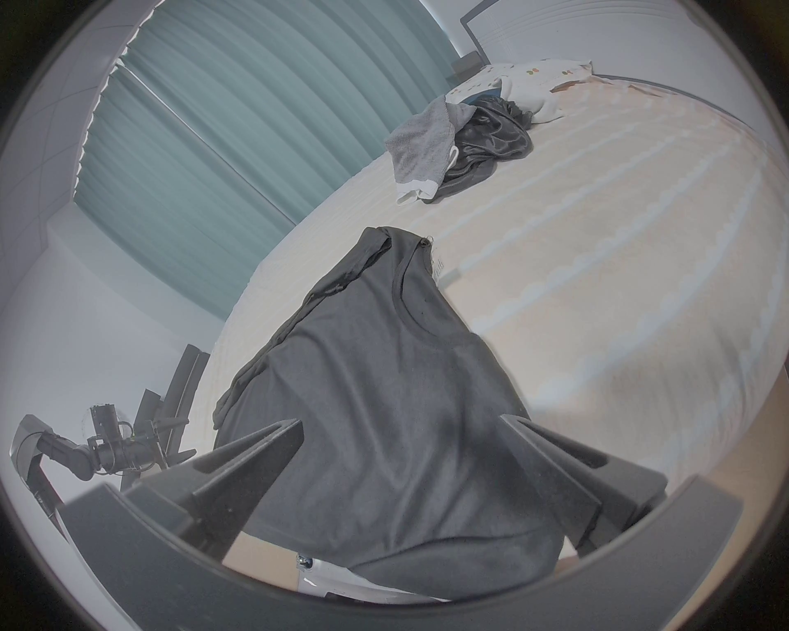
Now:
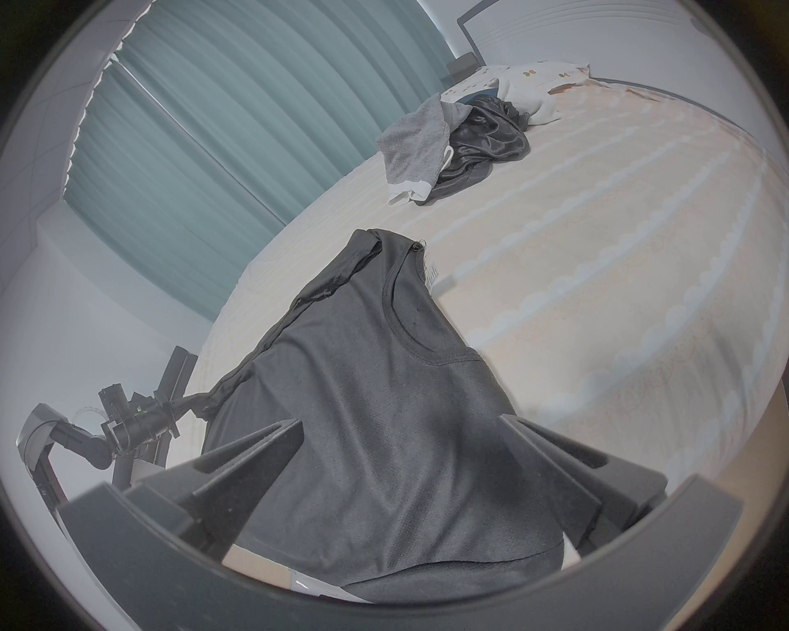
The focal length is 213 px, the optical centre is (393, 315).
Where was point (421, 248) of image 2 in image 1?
[428, 243]
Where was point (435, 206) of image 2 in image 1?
[442, 204]
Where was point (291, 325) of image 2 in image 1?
[305, 319]
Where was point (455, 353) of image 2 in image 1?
[459, 337]
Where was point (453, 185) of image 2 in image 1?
[458, 183]
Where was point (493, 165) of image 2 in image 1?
[497, 164]
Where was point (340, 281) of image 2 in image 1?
[352, 276]
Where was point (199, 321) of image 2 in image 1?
[211, 319]
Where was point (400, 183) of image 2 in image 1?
[408, 182]
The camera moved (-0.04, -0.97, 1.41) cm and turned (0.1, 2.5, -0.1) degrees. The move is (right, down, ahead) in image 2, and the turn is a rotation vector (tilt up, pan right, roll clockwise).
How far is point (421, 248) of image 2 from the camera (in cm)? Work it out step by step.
Same point in image 1: (428, 243)
Lens distortion: small
Without the rotation = (428, 243) rotated by (-0.1, -2.5, 0.1) degrees = (419, 244)
Shift in y = 244 - 248 = -4 px, too small to triangulate
Depth by eye ≈ 26.7 cm
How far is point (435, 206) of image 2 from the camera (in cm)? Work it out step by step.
Same point in image 1: (442, 204)
Lens distortion: too large to triangulate
Depth by eye ≈ 31.4 cm
